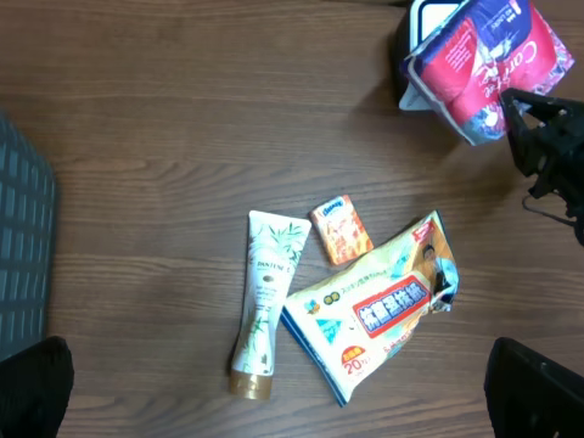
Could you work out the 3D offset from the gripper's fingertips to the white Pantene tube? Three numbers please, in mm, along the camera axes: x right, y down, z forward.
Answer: (7, -20, 386)
